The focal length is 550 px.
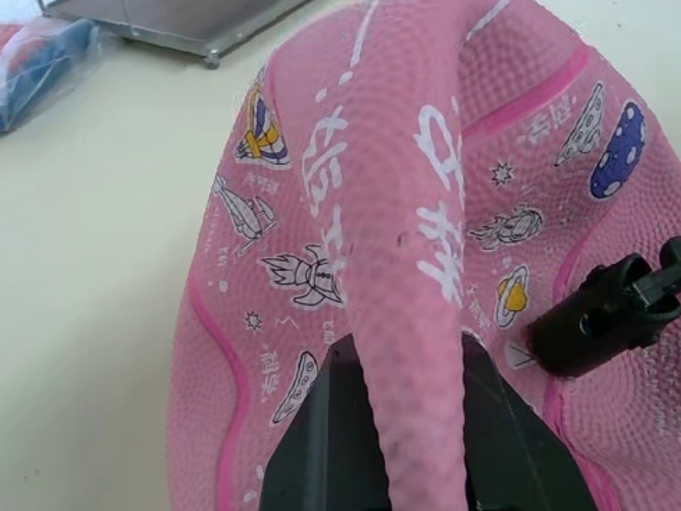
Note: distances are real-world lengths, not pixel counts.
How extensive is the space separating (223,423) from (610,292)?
0.094 m

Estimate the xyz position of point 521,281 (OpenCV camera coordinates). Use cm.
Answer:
(4.3, 0.6, 13.0)

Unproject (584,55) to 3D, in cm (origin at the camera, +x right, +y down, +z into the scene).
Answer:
(4.8, -3.9, 10.9)

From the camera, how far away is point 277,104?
108 millimetres

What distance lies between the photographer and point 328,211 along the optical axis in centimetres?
7.1

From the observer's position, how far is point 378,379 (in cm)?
6.1

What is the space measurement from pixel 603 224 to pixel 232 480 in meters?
0.104

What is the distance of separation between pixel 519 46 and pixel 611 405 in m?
0.085

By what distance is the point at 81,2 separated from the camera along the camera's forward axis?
0.489 meters

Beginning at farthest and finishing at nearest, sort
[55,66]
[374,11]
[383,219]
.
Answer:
1. [55,66]
2. [374,11]
3. [383,219]

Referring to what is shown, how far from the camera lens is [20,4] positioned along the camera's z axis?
49.2 centimetres

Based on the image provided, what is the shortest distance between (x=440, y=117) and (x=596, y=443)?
0.092m

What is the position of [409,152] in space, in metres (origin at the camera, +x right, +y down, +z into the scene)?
(0.009, -0.012, 0.068)

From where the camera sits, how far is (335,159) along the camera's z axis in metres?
0.072

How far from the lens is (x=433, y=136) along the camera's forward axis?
0.233ft

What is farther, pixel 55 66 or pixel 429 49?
pixel 55 66

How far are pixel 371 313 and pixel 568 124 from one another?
0.229 feet

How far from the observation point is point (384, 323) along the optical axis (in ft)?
0.202

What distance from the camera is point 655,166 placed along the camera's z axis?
131 millimetres

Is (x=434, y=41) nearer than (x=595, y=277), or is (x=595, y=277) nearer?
(x=434, y=41)

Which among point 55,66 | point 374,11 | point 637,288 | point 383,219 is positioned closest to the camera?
point 383,219

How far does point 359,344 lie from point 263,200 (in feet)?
0.220

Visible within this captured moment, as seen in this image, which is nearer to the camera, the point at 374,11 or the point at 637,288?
the point at 374,11
